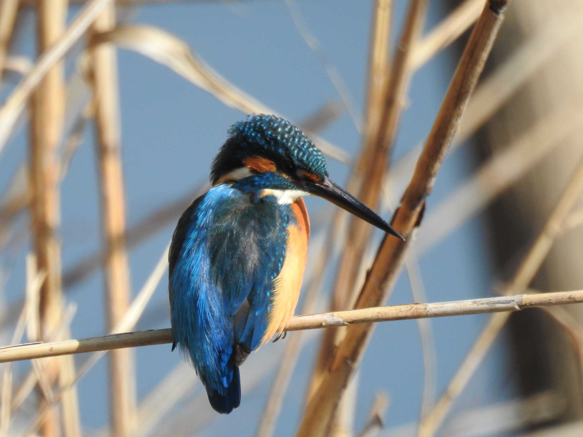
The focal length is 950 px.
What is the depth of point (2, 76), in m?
0.434
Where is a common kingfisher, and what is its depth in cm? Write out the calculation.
Location: (248, 249)
Opposite edges: (210, 403), (289, 123)
Apparent span = sqrt((289 - 210)^2 + (403 - 123)^2) = 291 px
Physical span ≈ 11.5 cm
Distance = focal length * physical span / apparent span = 950 * 11.5 / 291 = 37.5 cm
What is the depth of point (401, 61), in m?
0.344
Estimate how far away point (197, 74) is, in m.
0.385
